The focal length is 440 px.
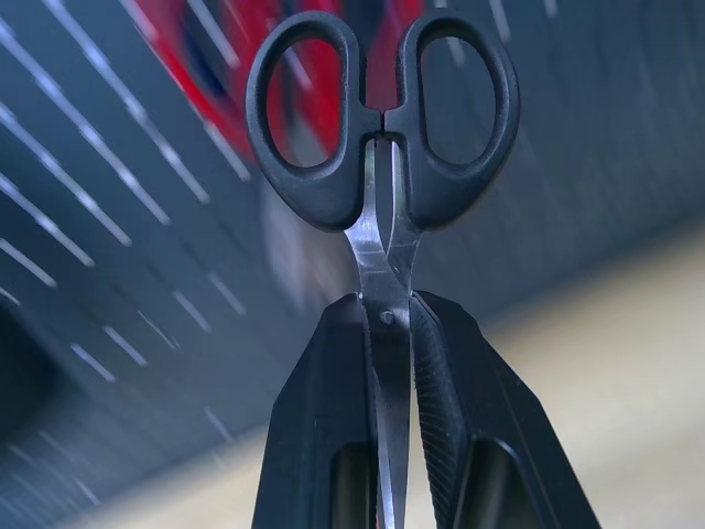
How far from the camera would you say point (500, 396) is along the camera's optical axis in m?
0.067

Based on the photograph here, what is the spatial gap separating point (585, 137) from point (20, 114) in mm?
271

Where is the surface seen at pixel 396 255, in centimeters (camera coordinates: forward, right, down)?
(9.5, 1.0, -0.2)

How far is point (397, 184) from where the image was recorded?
3.64 inches

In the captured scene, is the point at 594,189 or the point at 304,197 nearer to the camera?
the point at 304,197

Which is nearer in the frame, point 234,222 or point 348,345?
point 348,345

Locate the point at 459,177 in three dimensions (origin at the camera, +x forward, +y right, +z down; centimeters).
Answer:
(9.1, 2.3, -1.9)

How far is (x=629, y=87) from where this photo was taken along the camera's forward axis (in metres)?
0.222

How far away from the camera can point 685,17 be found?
0.678ft

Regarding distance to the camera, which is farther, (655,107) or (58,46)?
(655,107)

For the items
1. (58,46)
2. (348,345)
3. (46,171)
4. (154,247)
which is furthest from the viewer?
(154,247)

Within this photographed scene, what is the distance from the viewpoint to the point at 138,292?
23.8 cm

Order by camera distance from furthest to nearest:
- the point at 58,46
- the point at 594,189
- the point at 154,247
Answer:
the point at 594,189 > the point at 154,247 > the point at 58,46

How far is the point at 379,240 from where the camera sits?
9.4cm

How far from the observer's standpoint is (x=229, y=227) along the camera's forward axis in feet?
0.724

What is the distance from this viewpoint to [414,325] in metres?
0.094

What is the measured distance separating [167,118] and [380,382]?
0.151m

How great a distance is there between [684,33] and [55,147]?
11.85 inches

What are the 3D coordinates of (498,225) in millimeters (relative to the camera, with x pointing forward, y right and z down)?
(260, 87, -24)

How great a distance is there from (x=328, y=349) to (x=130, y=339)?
0.746 feet

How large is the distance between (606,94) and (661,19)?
0.037 m

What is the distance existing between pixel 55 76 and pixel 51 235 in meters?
0.077

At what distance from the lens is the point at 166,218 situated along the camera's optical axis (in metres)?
0.214
